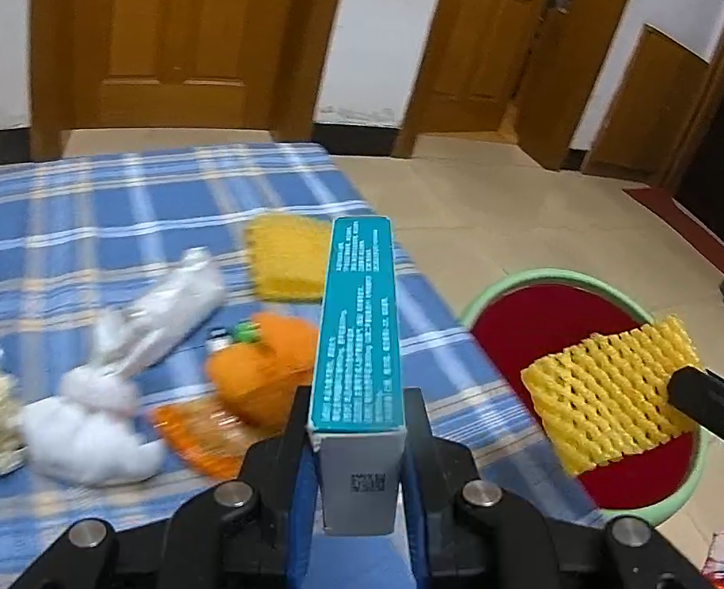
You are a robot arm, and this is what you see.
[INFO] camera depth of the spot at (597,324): 43.7 cm
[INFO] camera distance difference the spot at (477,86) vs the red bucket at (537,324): 172.0 cm
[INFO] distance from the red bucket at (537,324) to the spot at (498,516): 40.7 cm
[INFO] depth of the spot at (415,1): 143.6 cm
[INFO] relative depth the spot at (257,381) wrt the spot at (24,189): -12.9 cm
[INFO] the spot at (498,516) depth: 6.9 cm
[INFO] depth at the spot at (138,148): 150.1 cm
